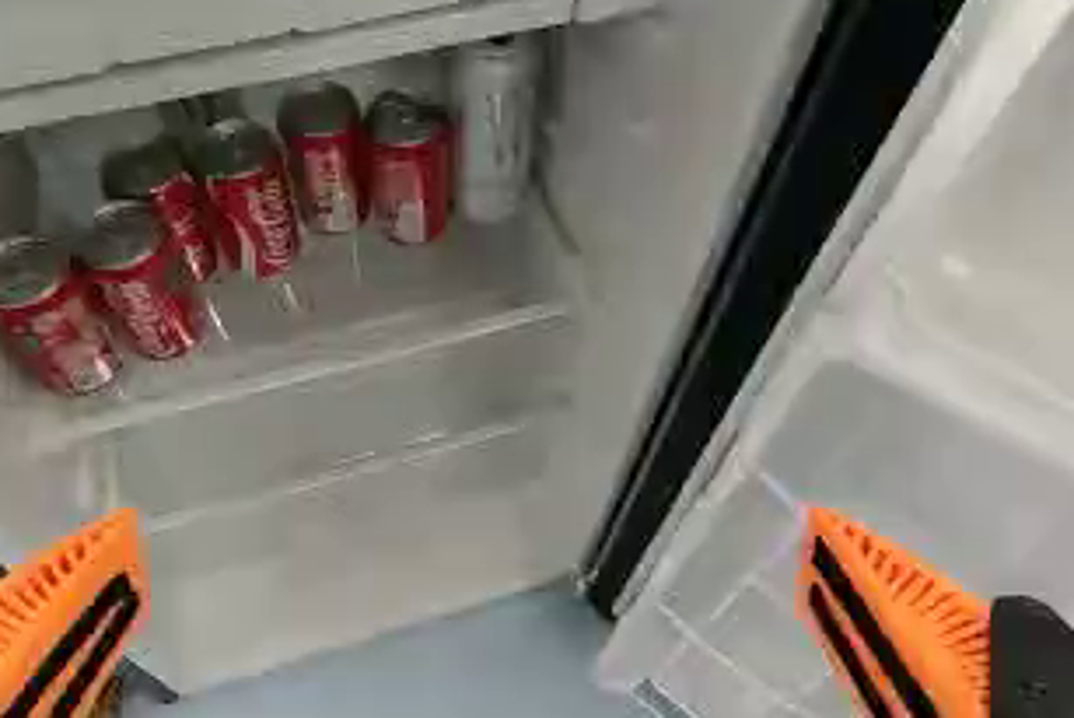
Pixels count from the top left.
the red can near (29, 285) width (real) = 0.055 meters
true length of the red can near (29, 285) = 0.104 meters
